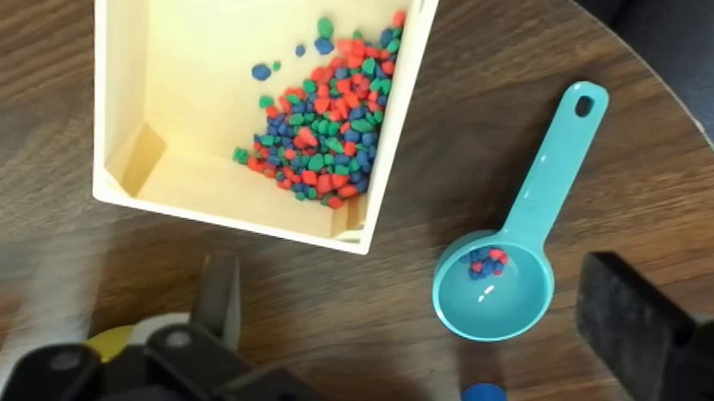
1. does the surface at (x=656, y=83) exceed 10 cm in distance from the camera
(Y/N)
Y.
2. does the surface at (x=159, y=216) sit further than 78 cm away from the lens
(Y/N)
N.
3. The surface at (x=5, y=322) — depth?
43 cm.
4. which is deeper the surface at (x=632, y=326) or the surface at (x=411, y=157)
The surface at (x=411, y=157).
